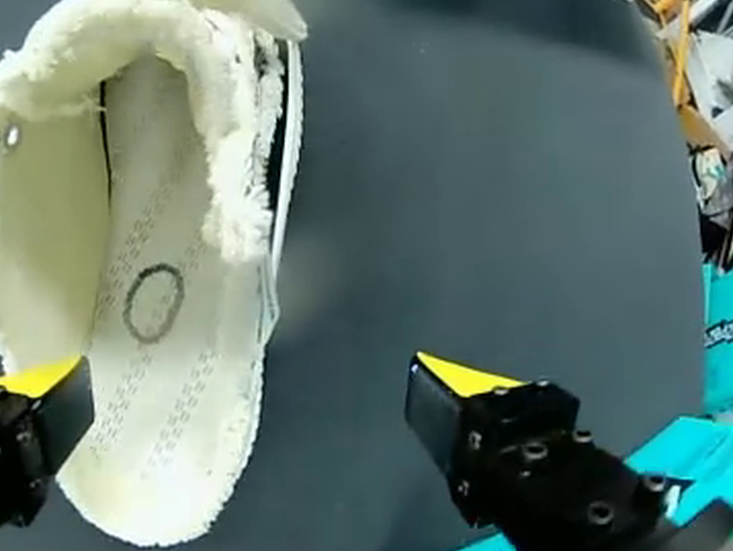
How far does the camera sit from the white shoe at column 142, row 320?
The estimated depth of the white shoe at column 142, row 320 from the camera is 154 mm.
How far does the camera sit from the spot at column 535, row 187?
The estimated depth of the spot at column 535, row 187 from the camera is 233 mm.
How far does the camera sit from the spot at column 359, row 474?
The estimated depth of the spot at column 359, row 474 from the camera is 191 mm.
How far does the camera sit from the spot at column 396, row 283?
The estimated depth of the spot at column 396, row 283 from the camera is 201 mm.
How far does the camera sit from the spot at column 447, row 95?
The estimated depth of the spot at column 447, row 95 from the camera is 220 mm.
